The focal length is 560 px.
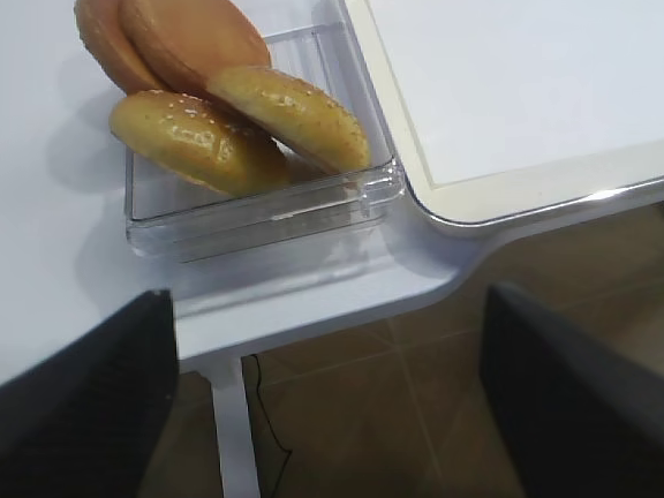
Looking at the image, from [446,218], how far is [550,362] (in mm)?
203

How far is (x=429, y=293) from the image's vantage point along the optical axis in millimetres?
296

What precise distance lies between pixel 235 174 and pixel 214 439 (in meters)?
0.984

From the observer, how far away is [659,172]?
305 millimetres

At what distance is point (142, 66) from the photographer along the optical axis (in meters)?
0.310

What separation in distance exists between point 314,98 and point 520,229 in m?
0.128

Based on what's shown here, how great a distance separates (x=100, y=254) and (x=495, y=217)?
222 millimetres

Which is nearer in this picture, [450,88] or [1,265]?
[1,265]

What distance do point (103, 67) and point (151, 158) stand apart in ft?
0.293

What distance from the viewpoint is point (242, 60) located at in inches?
13.66

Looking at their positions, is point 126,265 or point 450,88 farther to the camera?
point 450,88

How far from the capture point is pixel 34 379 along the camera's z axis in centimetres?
8.2

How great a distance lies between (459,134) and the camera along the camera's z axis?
342mm

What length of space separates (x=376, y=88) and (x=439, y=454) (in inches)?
34.32

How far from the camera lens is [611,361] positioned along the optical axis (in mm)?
89

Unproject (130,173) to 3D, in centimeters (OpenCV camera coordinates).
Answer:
(-10.2, -3.8, 28.5)

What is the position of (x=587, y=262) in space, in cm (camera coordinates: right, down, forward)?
(55.5, 2.8, 125.0)

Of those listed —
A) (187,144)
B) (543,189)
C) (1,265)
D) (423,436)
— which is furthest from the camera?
(423,436)

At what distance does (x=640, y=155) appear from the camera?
317 mm

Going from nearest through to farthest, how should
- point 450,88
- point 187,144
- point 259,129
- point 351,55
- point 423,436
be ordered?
1. point 187,144
2. point 259,129
3. point 450,88
4. point 351,55
5. point 423,436

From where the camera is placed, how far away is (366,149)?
27.5 cm

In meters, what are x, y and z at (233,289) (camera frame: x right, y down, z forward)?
(-0.053, 0.022, 0.306)

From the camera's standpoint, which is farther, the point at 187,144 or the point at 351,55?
the point at 351,55
